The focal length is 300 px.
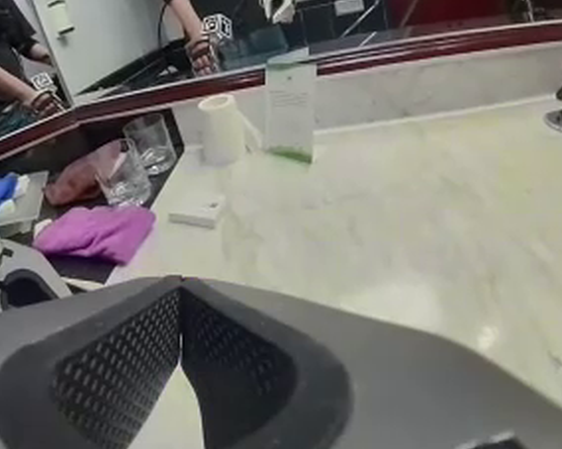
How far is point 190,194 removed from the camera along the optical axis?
409mm

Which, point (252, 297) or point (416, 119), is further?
point (416, 119)

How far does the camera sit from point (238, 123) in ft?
1.527

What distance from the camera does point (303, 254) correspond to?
1.098ft

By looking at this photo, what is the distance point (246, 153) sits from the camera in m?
0.505

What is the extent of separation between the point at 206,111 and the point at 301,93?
0.488ft

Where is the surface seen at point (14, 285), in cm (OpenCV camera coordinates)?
(-20.9, 6.8, 19.2)

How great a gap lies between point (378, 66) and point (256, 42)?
27.69 inches

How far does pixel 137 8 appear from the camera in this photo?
113.7 cm

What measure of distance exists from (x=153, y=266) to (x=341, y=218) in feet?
0.736

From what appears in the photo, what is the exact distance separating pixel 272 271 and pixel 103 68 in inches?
45.07

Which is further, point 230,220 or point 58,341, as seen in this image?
point 230,220

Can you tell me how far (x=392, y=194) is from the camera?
382 mm

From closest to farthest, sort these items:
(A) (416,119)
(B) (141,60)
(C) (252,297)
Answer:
(C) (252,297)
(A) (416,119)
(B) (141,60)

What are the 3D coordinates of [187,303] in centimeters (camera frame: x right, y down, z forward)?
(-3.2, 2.9, 10.5)

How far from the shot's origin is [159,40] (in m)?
1.397

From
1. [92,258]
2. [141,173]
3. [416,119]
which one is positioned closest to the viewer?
[92,258]

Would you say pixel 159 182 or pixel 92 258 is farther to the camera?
pixel 159 182

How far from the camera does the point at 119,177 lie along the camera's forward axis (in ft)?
1.293

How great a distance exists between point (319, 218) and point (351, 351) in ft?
0.992

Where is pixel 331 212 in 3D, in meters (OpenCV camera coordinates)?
(0.060, -0.013, 0.375)

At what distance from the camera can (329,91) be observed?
473mm

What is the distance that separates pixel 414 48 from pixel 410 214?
27.2 centimetres
